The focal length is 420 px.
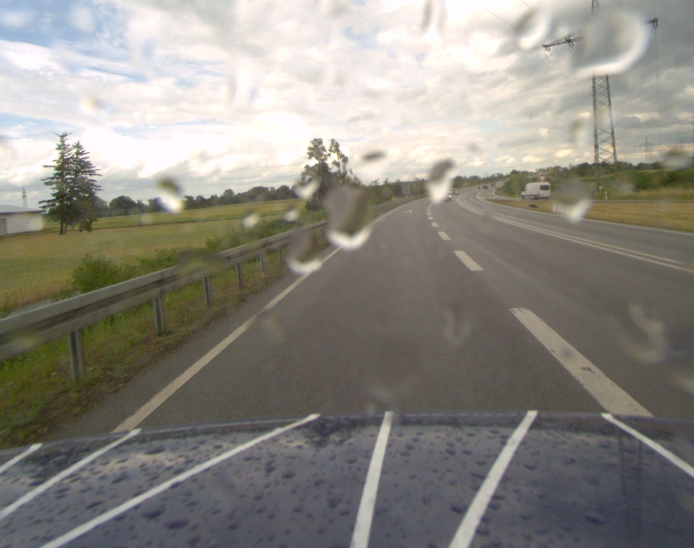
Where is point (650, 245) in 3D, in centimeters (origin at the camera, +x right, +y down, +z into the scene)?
(881, -79, 1145)

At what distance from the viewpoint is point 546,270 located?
8.57 meters

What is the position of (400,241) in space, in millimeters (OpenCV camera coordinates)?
(1987, -1178, 15129)

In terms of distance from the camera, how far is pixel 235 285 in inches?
325

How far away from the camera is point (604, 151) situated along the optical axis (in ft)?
197

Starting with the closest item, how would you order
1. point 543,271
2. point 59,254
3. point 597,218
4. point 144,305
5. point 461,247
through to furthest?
point 144,305 < point 543,271 < point 461,247 < point 597,218 < point 59,254

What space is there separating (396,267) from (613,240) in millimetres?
8265

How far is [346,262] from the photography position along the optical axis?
1098cm

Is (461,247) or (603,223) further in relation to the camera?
(603,223)

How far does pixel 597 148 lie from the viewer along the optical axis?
5859cm

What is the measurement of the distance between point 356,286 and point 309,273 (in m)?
1.94

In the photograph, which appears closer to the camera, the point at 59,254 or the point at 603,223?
the point at 603,223

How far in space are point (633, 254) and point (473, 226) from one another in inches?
395

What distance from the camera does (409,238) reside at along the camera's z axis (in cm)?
1592

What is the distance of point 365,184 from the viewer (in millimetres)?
55273

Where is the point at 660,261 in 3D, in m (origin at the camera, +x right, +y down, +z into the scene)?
(7.16, -0.24, 9.04)

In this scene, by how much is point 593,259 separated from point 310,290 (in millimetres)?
6769

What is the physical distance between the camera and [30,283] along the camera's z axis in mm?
24417

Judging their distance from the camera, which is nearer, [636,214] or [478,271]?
[478,271]

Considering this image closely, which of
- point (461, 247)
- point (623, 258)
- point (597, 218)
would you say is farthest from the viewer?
point (597, 218)

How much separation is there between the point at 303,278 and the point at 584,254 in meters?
7.28

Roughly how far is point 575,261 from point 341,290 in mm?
5809

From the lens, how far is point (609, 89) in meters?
55.7
